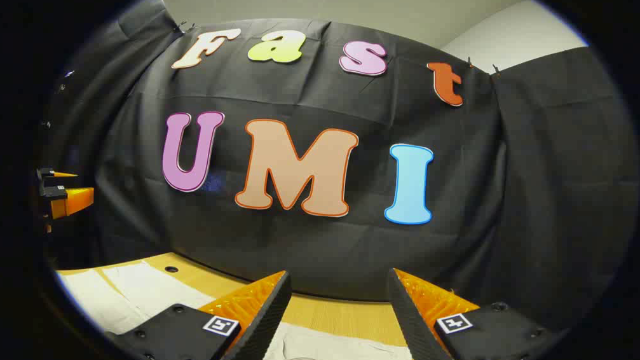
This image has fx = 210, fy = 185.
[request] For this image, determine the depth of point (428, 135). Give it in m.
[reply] About 0.606 m.
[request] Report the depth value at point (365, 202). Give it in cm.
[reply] Close to 58.8 cm.
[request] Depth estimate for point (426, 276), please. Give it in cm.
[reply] Somewhere near 54.2 cm.
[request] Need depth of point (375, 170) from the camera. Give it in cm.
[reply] Maybe 59.6 cm.
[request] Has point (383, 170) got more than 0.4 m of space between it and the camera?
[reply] yes
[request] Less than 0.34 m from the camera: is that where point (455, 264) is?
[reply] no
